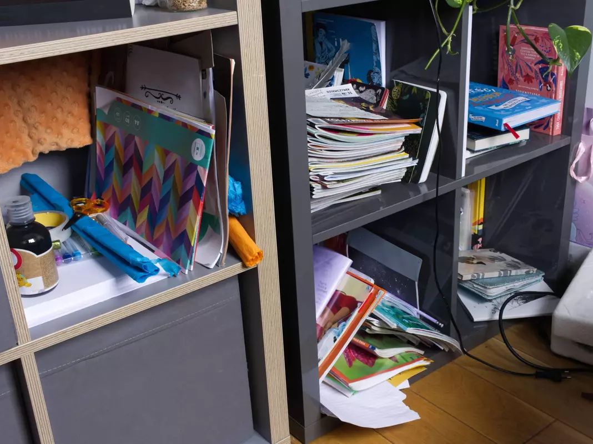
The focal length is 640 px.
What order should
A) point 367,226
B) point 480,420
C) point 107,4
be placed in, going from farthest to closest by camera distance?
1. point 367,226
2. point 480,420
3. point 107,4

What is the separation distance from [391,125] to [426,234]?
0.27 m

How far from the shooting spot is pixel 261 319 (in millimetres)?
1024

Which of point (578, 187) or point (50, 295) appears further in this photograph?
point (578, 187)

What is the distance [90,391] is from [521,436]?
758 millimetres

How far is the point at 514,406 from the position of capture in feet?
4.03

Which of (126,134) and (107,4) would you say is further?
(126,134)

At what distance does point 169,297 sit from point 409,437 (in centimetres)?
55

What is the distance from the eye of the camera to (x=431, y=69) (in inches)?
46.0

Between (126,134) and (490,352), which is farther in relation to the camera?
(490,352)

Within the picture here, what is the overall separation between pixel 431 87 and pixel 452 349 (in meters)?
0.55

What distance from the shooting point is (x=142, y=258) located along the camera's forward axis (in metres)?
0.91

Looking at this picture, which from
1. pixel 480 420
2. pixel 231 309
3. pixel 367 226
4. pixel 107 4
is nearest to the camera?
pixel 107 4

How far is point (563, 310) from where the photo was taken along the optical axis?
132 cm

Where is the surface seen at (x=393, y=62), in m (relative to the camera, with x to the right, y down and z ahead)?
(0.19, -0.31, 1.24)

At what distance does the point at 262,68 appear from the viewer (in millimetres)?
883

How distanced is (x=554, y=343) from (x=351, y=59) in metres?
0.74

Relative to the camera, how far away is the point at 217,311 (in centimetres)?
99

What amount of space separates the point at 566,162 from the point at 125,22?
102cm

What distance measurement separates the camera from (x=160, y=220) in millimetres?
1005

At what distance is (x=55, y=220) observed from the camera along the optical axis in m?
1.01

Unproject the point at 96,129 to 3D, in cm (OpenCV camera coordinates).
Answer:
(-34, -16, 109)

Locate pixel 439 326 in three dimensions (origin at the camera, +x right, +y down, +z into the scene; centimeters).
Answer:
(31, 22, 136)
